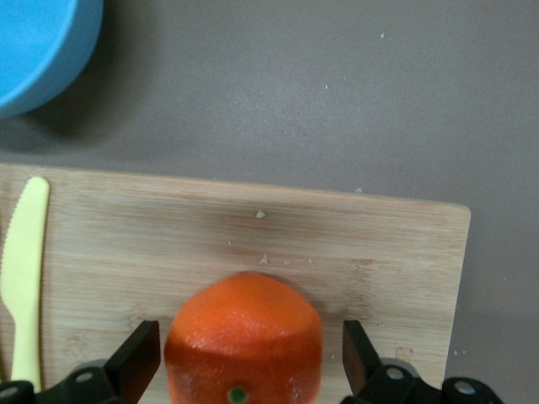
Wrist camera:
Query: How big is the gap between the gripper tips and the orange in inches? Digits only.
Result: 1.4
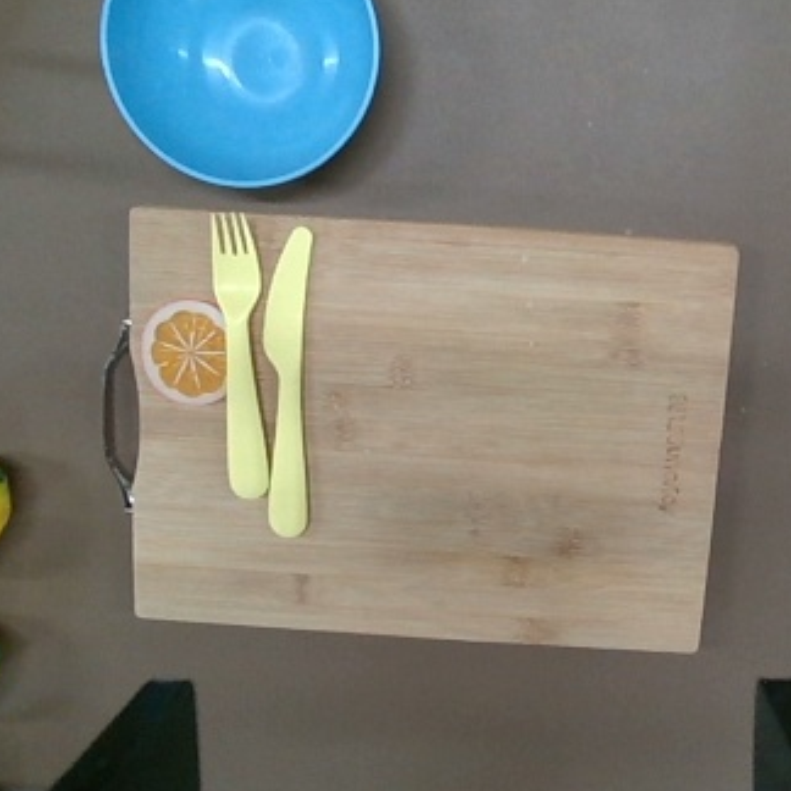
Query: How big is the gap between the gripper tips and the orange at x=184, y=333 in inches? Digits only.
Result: 15.7
